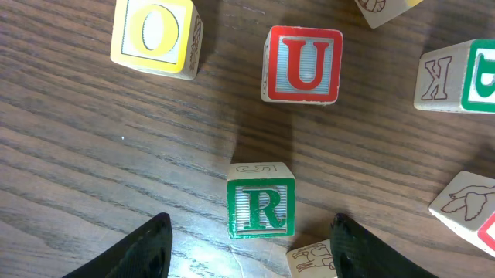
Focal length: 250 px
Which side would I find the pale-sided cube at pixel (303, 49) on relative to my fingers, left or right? I'm going with right.
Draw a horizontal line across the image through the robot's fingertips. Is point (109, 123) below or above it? In the image, point (109, 123) is above the robot's fingertips.
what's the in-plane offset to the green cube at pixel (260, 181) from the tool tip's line It needs 0.6 cm to the right and 0.8 cm up.
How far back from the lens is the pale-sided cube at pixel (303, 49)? That's 10.2 cm.
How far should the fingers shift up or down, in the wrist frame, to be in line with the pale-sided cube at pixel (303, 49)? Go 6.0 cm up.
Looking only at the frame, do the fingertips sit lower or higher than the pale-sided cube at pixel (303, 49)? The fingertips are lower in the frame.
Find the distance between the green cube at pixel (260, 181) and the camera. I'd estimate 10.8 cm.
